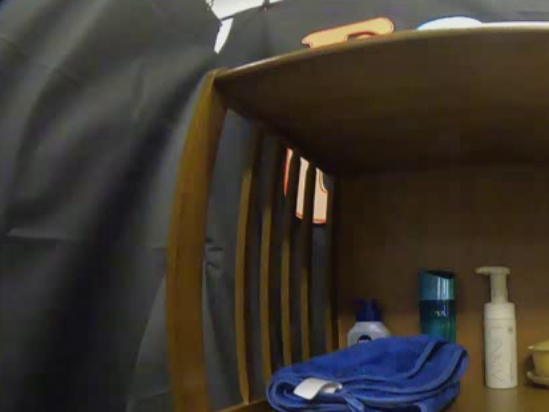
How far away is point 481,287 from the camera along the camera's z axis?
612 millimetres

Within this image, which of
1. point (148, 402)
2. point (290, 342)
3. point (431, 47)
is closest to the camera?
point (431, 47)

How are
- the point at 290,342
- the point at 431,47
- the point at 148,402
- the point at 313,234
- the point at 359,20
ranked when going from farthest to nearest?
the point at 359,20 → the point at 148,402 → the point at 313,234 → the point at 290,342 → the point at 431,47

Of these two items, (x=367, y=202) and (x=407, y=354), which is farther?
(x=367, y=202)

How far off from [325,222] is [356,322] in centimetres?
21.1

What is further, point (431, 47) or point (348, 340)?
point (348, 340)

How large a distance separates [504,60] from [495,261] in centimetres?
39.0

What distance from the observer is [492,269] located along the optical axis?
22.49 inches

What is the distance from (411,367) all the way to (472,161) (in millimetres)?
432

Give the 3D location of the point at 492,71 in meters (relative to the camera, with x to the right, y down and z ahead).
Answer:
(0.206, -0.176, 0.410)

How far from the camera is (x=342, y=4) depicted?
1.710m

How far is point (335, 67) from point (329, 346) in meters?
0.477

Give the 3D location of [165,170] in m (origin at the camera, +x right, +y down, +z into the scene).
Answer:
(-0.378, -0.149, 1.436)

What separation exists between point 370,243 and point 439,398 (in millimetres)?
401

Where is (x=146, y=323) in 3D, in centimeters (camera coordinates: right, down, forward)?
(-38.4, 32.7, 116.9)

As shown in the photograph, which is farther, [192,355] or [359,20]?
[359,20]

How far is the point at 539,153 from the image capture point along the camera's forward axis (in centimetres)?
59.1

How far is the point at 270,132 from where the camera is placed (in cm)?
62.2

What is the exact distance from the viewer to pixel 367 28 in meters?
1.573

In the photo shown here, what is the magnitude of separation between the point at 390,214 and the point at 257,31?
152.2 cm

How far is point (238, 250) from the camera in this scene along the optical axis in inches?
20.53

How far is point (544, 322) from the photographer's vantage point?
539mm

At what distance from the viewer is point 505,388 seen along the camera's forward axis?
18.94 inches
